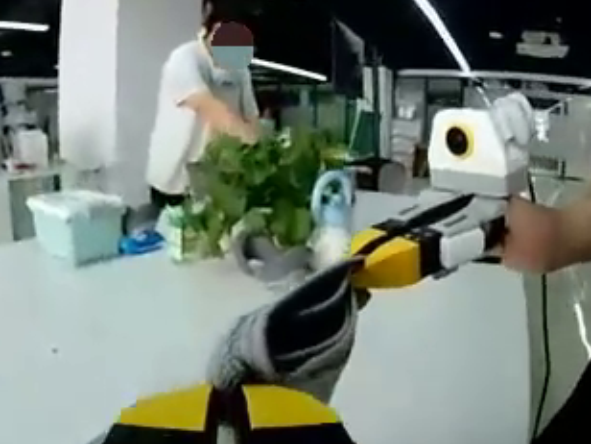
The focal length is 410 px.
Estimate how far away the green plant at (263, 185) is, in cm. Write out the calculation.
Real size ≈ 19.0 cm
Endpoints: (259, 142), (268, 234)
Apparent size = sqrt((268 - 259)^2 + (234 - 142)^2) = 92 px
Depth = focal length * real size / apparent size = 410 * 19.0 / 92 = 84.7 cm
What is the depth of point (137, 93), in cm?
347.5
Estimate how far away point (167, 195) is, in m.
1.675
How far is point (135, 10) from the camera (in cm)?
331.8
